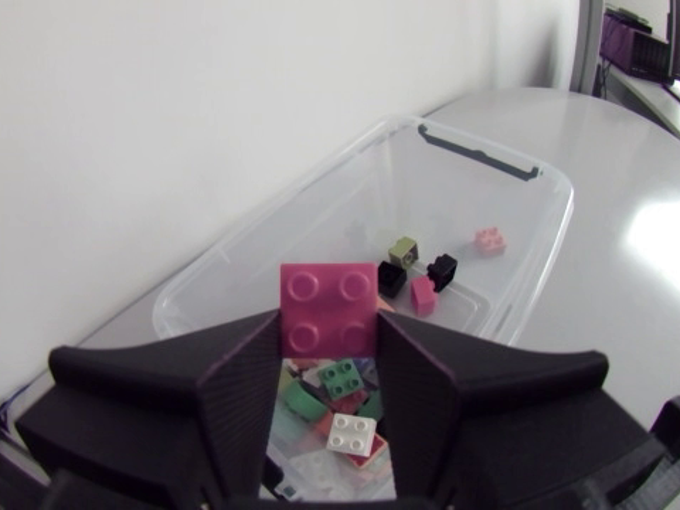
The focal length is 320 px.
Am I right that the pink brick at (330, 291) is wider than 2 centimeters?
yes

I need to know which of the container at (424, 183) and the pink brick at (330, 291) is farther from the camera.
the container

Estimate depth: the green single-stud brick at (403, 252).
about 14.2 inches

